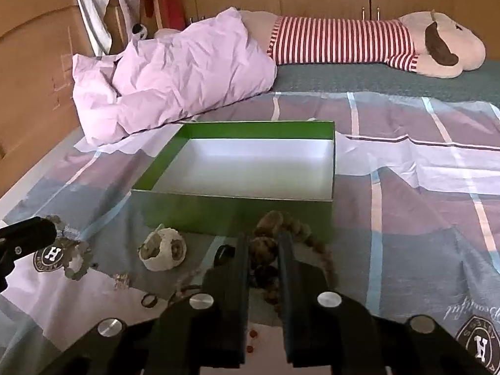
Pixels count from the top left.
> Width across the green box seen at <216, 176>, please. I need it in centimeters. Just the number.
29.3
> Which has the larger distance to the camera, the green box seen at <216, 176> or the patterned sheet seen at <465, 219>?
green box
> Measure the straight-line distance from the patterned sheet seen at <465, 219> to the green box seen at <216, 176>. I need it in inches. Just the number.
16.0
